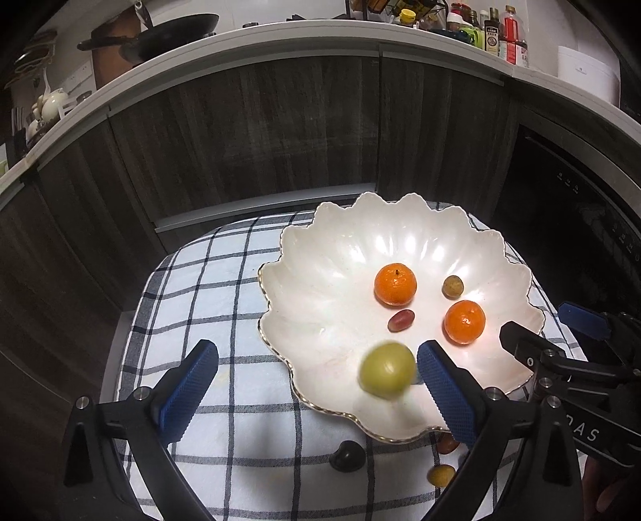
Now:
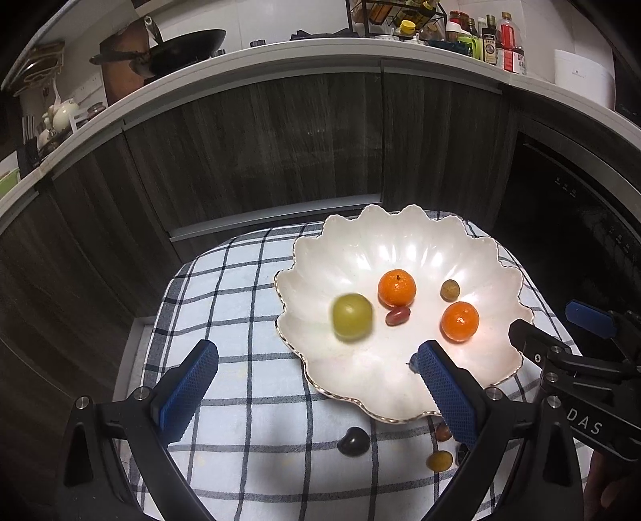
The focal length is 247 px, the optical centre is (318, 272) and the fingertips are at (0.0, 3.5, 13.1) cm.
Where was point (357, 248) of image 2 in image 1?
[350, 239]
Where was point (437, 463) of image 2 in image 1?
[438, 478]
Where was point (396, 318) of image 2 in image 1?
[398, 323]
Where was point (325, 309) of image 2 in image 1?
[315, 307]
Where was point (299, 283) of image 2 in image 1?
[286, 277]
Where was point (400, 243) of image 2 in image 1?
[398, 234]
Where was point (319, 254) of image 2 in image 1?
[308, 245]
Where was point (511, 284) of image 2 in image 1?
[519, 282]
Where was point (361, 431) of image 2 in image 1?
[356, 445]
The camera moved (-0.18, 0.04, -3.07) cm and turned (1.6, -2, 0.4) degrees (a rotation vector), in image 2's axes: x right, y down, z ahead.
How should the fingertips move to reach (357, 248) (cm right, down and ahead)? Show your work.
In image 1: (350, 239)
Lens distortion: small
With the camera's turn undone = (350, 239) rotated by (-1.6, 2, -0.4) degrees = (358, 246)
Disparity in y = 246 - 248 = -2 px, too small to triangulate
Estimated depth: about 34.0 cm
Right of the camera = (x - centre x) * depth / focal length = (357 - 318) * 34.0 / 247 = 5.4 cm
Down from the camera = (y - centre y) * depth / focal length = (248 - 272) * 34.0 / 247 = -3.3 cm
Offset = (right, down, depth) - fingertips = (5.4, -3.3, 34.0) - (0.0, 3.5, 13.1) = (5.4, -6.8, 20.9) cm
Between the fingers? no
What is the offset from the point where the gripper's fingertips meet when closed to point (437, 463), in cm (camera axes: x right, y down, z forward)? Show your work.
In image 1: (438, 478)
Lens distortion: too large to triangulate
Estimated depth: about 15.0 cm
Right of the camera: about 10.6 cm
Down from the camera: about 16.9 cm
Offset = (right, down, depth) - fingertips = (10.6, 16.9, 15.0) - (0.0, 3.5, 13.1) = (10.6, 13.4, 1.9) cm
Between the fingers? no
